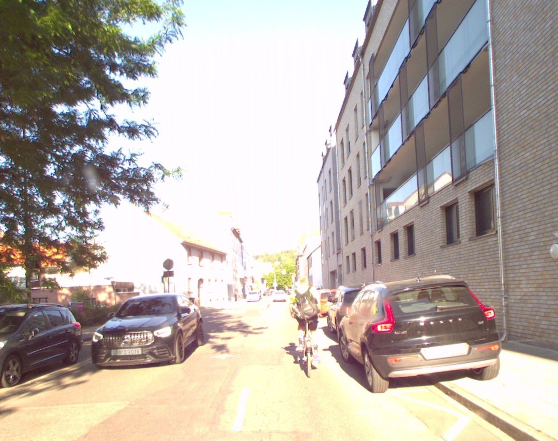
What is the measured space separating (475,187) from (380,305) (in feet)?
22.7

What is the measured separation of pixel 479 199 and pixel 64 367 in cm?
1132

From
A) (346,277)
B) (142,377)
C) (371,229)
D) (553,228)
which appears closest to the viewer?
(142,377)

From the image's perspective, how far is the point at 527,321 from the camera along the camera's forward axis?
9.01 m

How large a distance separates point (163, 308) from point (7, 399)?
20.0 feet

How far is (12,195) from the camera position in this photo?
30.0 feet

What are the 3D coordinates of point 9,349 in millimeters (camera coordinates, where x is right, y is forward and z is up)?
(-5055, 7404, -2360)

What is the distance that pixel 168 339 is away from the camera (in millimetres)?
8955

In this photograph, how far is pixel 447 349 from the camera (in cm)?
571

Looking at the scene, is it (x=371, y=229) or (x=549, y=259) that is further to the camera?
(x=371, y=229)

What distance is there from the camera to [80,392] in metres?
6.52

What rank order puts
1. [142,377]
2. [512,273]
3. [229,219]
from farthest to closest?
[229,219] > [512,273] > [142,377]

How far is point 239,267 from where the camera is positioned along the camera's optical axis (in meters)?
75.6

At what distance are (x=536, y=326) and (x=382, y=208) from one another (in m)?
13.1

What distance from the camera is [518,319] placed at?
9327mm

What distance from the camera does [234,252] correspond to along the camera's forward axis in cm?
6972

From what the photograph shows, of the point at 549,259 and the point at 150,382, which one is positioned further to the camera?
the point at 549,259

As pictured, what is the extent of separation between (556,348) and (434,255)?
6.49 metres

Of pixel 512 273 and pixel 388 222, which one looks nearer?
pixel 512 273

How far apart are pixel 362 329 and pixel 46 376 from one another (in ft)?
21.5

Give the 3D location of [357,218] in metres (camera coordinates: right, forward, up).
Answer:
(4.97, 27.73, -0.01)

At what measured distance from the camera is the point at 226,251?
60082mm

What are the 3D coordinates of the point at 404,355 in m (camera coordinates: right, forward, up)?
(1.70, 5.66, -1.83)
